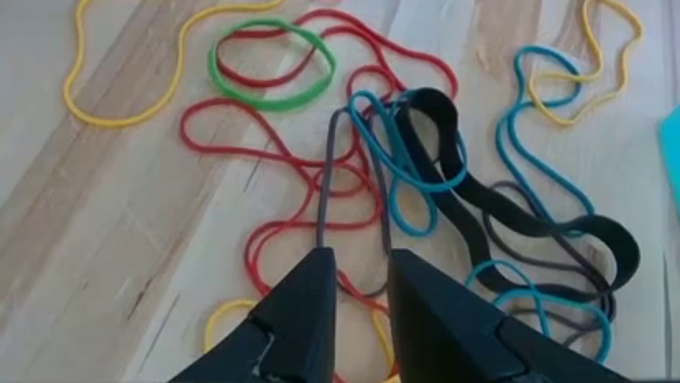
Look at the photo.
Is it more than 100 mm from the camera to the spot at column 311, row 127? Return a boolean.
True

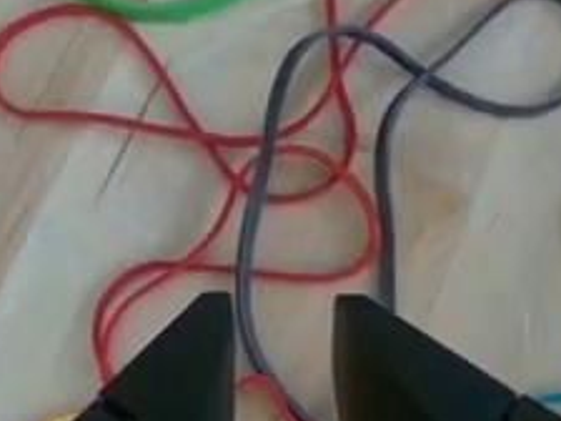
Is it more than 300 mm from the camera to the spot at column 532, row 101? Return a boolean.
False

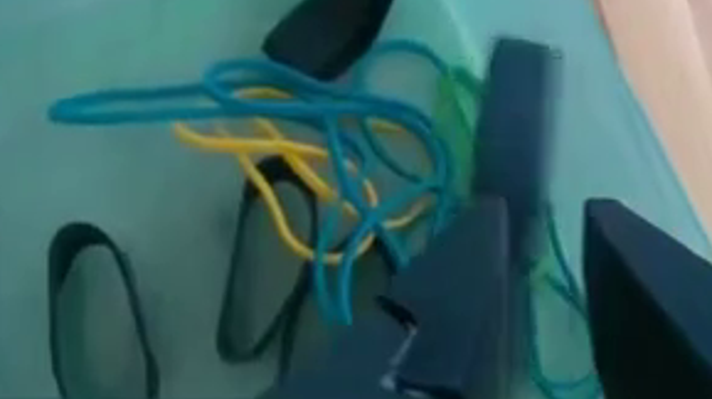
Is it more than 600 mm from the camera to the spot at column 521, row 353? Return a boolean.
False

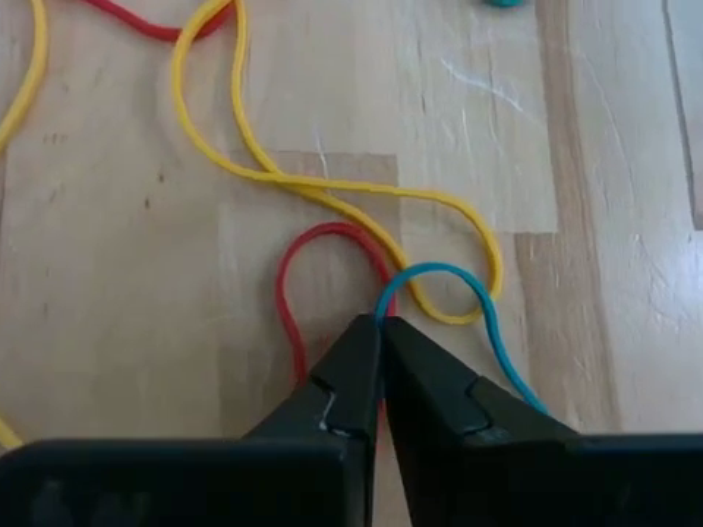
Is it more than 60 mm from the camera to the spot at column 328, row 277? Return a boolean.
True

